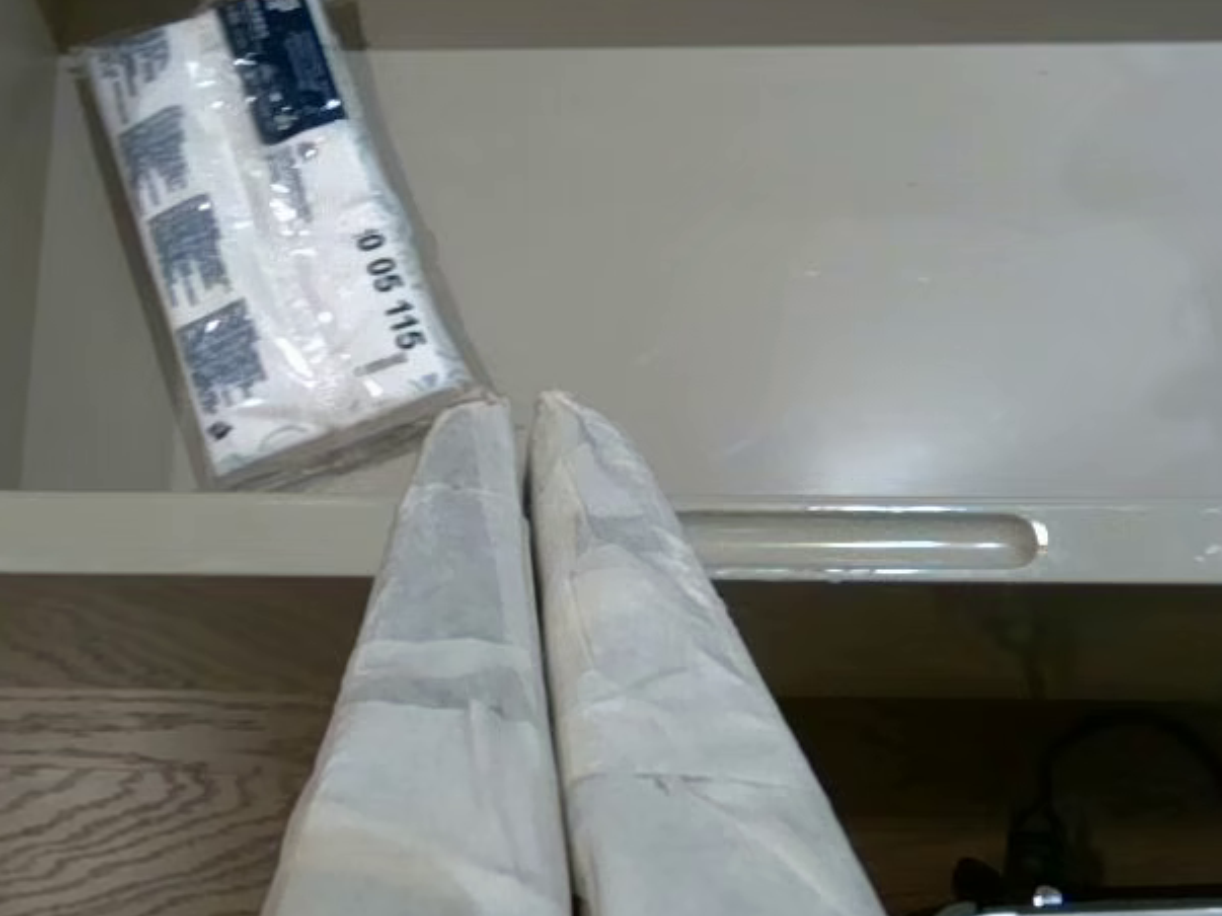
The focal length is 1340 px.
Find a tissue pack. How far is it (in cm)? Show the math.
Pixel: (266, 225)
Opposite edges: (195, 16), (353, 463)
Apparent size = sqrt((353 - 195)^2 + (463 - 16)^2) = 474 px
True size: about 19.4 cm
Depth = focal length * true size / apparent size = 1340 * 19.4 / 474 = 54.8 cm
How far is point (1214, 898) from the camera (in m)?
0.61
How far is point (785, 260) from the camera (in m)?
0.53
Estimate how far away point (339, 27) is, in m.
0.57
